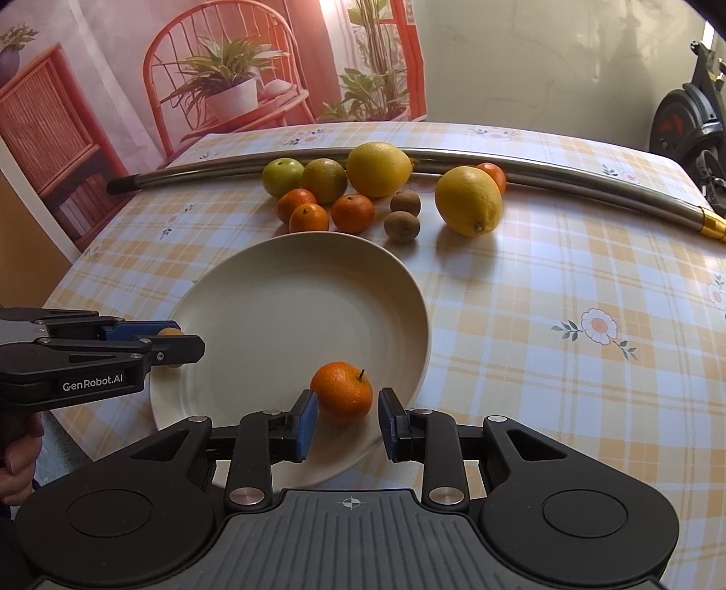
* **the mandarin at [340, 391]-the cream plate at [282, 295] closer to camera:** mandarin
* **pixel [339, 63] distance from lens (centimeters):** 79
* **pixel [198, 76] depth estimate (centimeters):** 59
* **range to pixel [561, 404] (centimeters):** 17
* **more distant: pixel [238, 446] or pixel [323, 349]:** pixel [323, 349]
